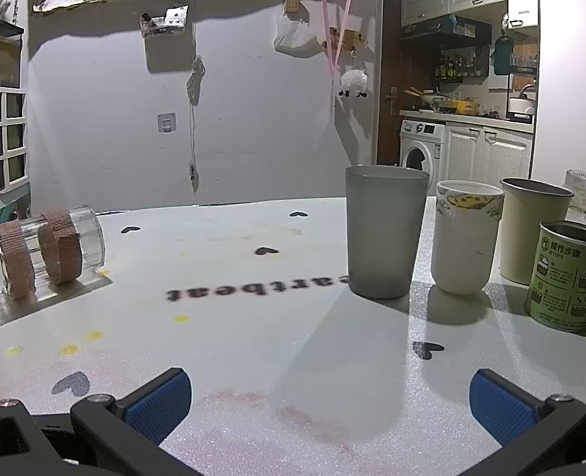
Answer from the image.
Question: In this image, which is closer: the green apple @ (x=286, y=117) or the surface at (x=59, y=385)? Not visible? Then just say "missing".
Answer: missing

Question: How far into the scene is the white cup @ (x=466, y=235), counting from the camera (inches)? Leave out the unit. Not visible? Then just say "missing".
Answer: 14.0

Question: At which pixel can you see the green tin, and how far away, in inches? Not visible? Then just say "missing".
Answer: (x=568, y=284), 11.7 in

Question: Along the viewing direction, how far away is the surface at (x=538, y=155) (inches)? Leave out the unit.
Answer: 74.0

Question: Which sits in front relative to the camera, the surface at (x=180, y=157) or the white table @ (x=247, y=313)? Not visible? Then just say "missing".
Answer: white table @ (x=247, y=313)

